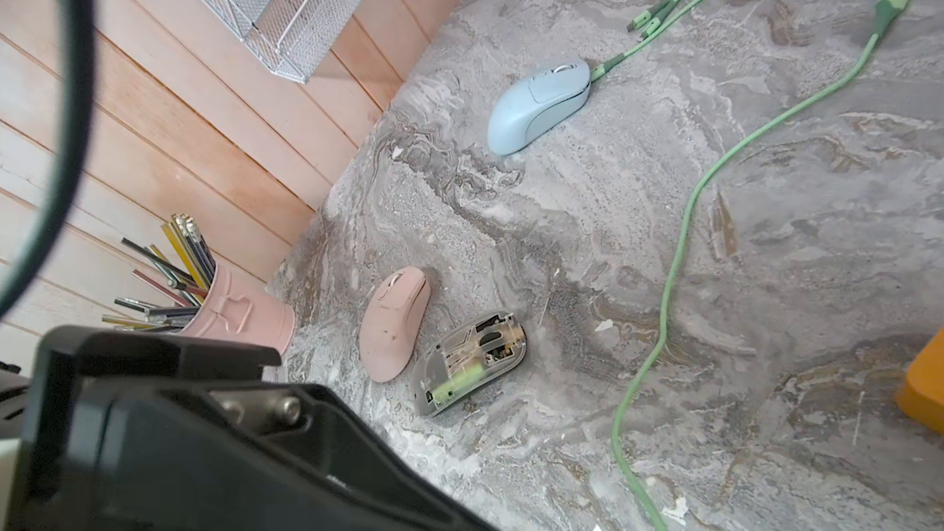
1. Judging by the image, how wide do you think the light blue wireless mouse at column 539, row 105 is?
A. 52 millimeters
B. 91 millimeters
A
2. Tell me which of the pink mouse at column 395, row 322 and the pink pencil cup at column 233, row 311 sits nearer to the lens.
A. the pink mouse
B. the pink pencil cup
A
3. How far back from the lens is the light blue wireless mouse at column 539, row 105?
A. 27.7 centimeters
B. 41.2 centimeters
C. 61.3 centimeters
B
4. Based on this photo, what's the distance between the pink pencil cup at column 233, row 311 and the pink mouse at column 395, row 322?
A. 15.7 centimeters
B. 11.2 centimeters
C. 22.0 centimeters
C
